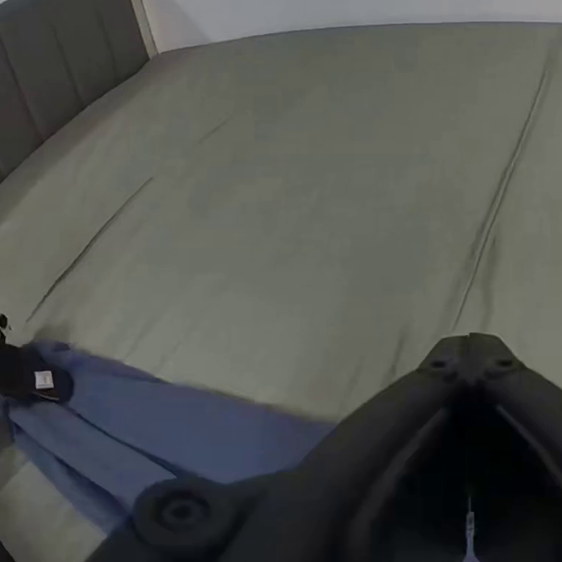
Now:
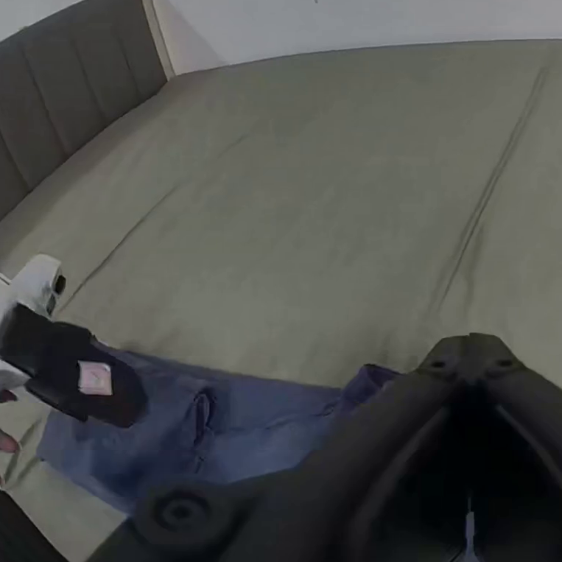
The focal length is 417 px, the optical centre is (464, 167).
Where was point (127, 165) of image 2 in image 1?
[103, 150]
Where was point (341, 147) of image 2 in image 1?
[335, 134]
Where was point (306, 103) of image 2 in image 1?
[296, 84]
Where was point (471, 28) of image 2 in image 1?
[473, 9]
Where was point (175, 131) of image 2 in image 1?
[155, 113]
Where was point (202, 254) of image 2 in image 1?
[180, 255]
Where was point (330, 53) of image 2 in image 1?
[322, 31]
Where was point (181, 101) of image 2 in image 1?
[162, 80]
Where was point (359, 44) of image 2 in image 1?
[353, 22]
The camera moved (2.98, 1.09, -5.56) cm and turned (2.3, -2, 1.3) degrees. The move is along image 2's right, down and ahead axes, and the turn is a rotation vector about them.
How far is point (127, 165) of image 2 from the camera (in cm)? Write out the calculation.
Same point in image 1: (103, 150)
Lens distortion: too large to triangulate
Depth ~ 67.0 cm
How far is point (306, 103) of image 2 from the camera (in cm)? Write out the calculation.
Same point in image 1: (296, 84)
Lens distortion: too large to triangulate
Depth ~ 81.2 cm
